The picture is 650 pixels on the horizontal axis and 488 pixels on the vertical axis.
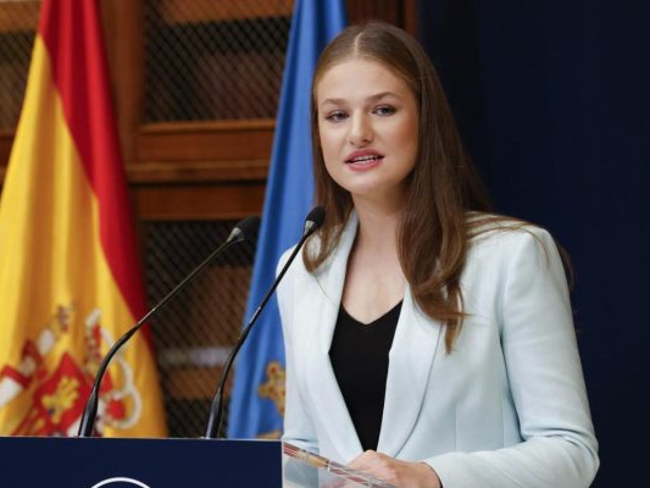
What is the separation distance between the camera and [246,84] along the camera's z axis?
6119 millimetres

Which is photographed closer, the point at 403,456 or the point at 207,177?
the point at 403,456

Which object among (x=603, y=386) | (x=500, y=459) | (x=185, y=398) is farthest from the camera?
(x=185, y=398)

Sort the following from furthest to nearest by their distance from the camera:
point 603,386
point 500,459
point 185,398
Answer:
point 185,398 → point 603,386 → point 500,459

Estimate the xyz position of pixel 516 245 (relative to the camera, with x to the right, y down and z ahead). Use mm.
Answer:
(295, 3, 3562)

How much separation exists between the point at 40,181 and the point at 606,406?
1627 millimetres

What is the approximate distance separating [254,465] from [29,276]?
3.28 meters

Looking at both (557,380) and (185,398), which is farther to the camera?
(185,398)

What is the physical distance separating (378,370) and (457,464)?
0.50 meters

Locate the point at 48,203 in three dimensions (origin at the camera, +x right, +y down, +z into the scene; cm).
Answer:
(-69, -10, 577)

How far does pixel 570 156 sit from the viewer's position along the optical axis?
5.06 meters

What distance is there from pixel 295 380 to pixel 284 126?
5.47 feet

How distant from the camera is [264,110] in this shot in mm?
6112

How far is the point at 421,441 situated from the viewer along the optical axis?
11.6ft

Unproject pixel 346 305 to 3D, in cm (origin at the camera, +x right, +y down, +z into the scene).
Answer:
(4, 10, 386)

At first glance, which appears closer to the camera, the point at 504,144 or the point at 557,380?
the point at 557,380

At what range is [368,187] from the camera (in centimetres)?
367

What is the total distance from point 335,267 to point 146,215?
2.31 m

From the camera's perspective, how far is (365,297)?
152 inches

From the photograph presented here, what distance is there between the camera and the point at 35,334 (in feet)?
18.7

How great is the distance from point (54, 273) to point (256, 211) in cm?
61

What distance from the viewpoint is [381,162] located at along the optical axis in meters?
3.67

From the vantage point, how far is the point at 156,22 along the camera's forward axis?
6246 millimetres
